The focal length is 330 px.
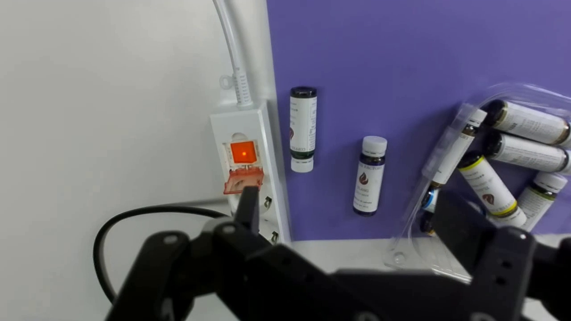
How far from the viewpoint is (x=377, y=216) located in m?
0.352

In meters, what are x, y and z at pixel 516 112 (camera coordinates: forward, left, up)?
(0.273, -0.191, 0.042)

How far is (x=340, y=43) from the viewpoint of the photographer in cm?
28.6

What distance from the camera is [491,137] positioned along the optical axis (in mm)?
297

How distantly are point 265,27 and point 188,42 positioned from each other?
7.3cm

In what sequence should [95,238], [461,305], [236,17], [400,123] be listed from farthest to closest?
1. [95,238]
2. [400,123]
3. [236,17]
4. [461,305]

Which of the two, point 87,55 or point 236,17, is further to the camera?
point 87,55

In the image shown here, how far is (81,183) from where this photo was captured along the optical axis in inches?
14.60

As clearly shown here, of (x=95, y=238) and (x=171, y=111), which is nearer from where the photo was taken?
(x=171, y=111)

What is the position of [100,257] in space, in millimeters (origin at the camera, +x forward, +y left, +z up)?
(412, 235, -121)

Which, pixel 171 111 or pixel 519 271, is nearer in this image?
pixel 519 271

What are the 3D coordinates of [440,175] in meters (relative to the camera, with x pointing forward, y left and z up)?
(0.300, -0.141, -0.012)

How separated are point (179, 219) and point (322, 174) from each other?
0.575ft

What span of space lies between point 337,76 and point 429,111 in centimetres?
9.1

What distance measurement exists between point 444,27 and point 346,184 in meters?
0.166

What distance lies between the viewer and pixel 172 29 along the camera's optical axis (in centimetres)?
29.6

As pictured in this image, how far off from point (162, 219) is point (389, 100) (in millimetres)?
280

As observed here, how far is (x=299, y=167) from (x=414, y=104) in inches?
4.78

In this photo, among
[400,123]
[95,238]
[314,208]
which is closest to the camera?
[400,123]

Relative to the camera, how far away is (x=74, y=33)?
1.000 feet

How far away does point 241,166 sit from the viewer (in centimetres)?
30.5

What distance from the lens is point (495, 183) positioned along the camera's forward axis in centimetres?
29.4

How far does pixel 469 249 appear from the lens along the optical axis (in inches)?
5.14
